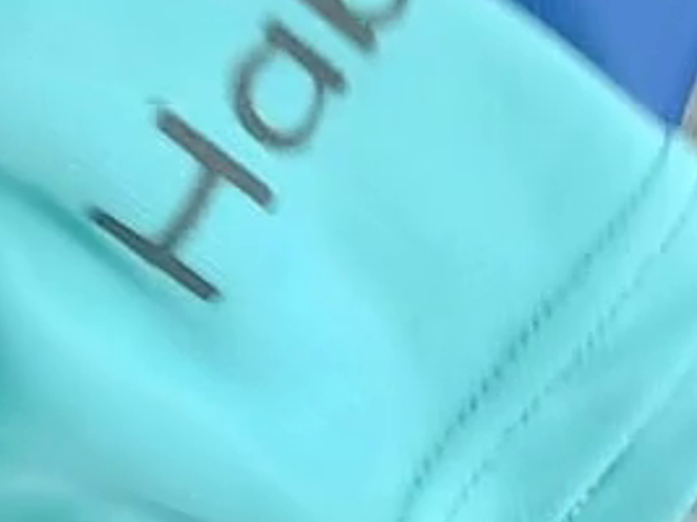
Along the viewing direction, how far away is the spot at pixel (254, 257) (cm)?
18.4 centimetres.

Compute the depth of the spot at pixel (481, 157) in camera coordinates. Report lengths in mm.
174 millimetres.

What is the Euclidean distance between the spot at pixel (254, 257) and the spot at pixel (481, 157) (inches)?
1.5 inches.

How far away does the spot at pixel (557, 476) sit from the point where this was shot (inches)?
6.9 inches.

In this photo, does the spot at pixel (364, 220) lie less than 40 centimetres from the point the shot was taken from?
Yes.

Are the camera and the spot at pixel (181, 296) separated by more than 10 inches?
No.

